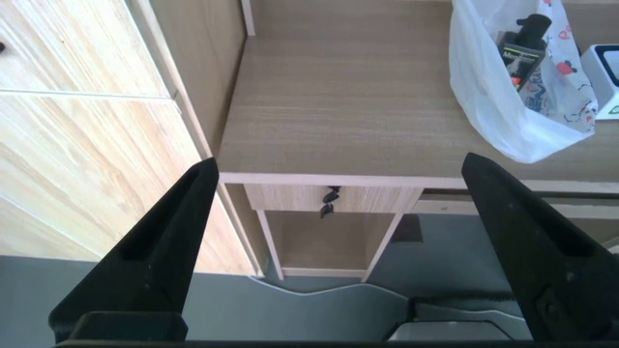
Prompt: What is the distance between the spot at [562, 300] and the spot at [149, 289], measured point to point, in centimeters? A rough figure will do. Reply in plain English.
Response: A string stretched from the spot at [562, 300] to the spot at [149, 289] would measure 10 centimeters.

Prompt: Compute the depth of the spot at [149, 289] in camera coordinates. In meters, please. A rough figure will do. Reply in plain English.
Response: Measured from the camera, the spot at [149, 289] is 0.08 meters away.

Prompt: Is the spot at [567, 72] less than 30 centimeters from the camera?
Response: no

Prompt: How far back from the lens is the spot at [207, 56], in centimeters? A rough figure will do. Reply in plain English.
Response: The spot at [207, 56] has a depth from the camera of 45 centimeters.

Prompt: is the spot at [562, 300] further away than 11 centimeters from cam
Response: no

